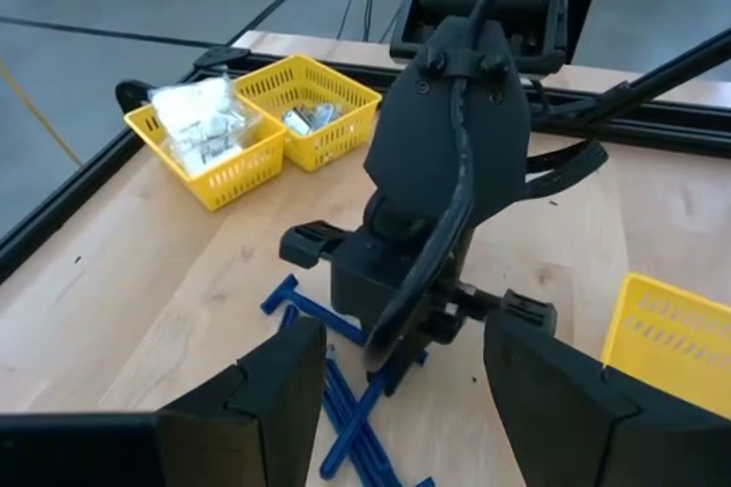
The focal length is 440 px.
wrist cam says up or down from the gripper's centerline for the razors at 337,414? Answer in JSON. -> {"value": "down"}
The razors at 337,414 - right of the hand or not? Answer in JSON. -> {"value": false}
would 30cm of forward travel leave the gripper short of the razors at 337,414
Answer in JSON. -> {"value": false}
